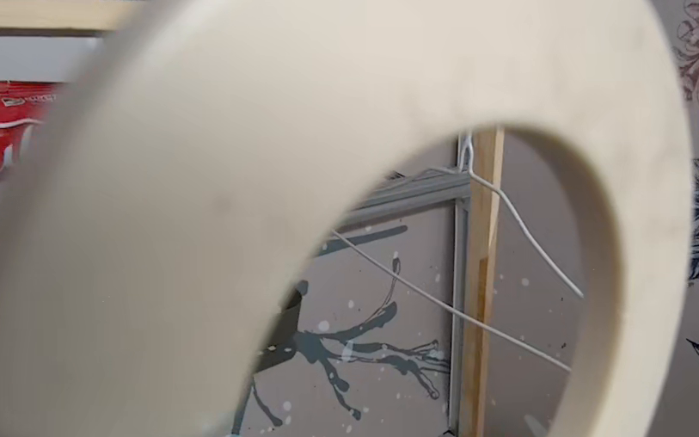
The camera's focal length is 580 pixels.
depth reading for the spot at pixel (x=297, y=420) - 79.4 centimetres
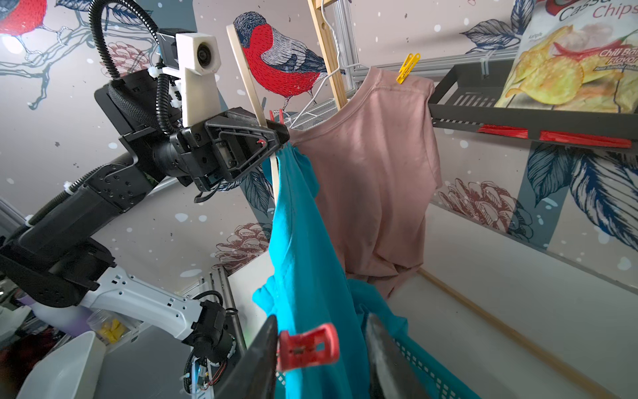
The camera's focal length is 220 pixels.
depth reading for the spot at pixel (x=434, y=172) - 52.5 centimetres
